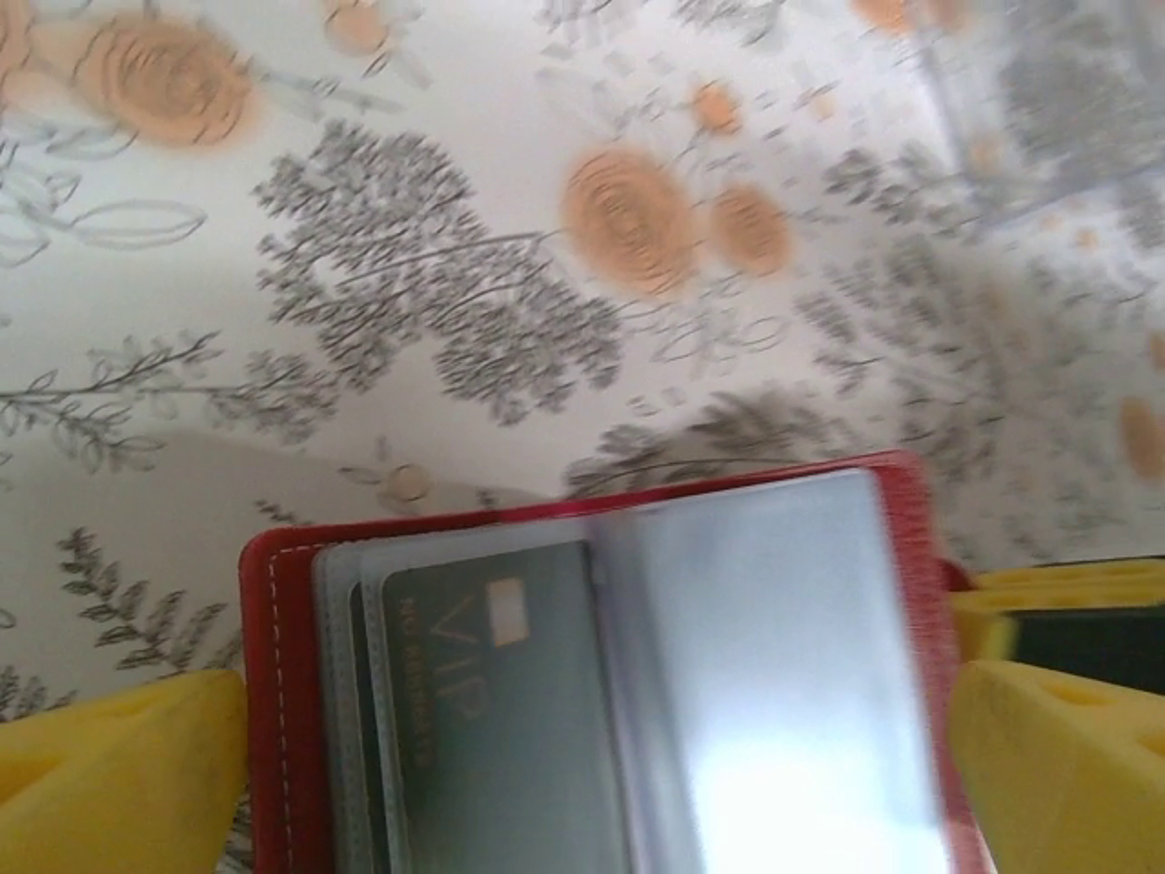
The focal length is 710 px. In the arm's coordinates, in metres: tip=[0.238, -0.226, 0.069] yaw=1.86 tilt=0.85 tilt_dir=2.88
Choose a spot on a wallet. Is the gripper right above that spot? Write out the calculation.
Wallet: pixel (774, 641)
Where the gripper would land: (551, 688)
Offset right in the image: about 0.043 m
Offset up in the image: about 0.006 m
Image right, in the arm's axes = (cos(yaw), sin(yaw)) = (cos(1.86), sin(1.86)) = (-0.285, 0.958)
Image up, in the arm's axes = (-sin(yaw), cos(yaw)) = (-0.958, -0.285)
Move = offset right * image right + offset up * image up = 0.043 * (-0.285, 0.958) + 0.006 * (-0.958, -0.285) = (-0.018, 0.039) m
Goal = tip + move = (0.238, -0.226) + (-0.018, 0.039) = (0.220, -0.187) m
Distance to move = sqrt((-0.018)^2 + 0.039^2) = 0.043 m
Lined up (within 0.02 m)? 0.043 >= 0.02, so no
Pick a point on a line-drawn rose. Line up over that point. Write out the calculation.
Line-drawn rose: pixel (625, 208)
Where the gripper would land: (551, 688)
Offset right in the image: about 0.041 m
Offset up in the image: about 0.114 m
Image right, in the arm's axes = (cos(yaw), sin(yaw)) = (cos(1.86), sin(1.86)) = (-0.285, 0.958)
Image up, in the arm's axes = (-sin(yaw), cos(yaw)) = (-0.958, -0.285)
Move = offset right * image right + offset up * image up = 0.041 * (-0.285, 0.958) + 0.114 * (-0.958, -0.285) = (-0.121, 0.007) m
Goal = tip + move = (0.238, -0.226) + (-0.121, 0.007) = (0.117, -0.219) m
Distance to move = sqrt((-0.121)^2 + 0.007^2) = 0.121 m
Lined up to begin with (within 0.02 m)? 0.121 >= 0.02, so no
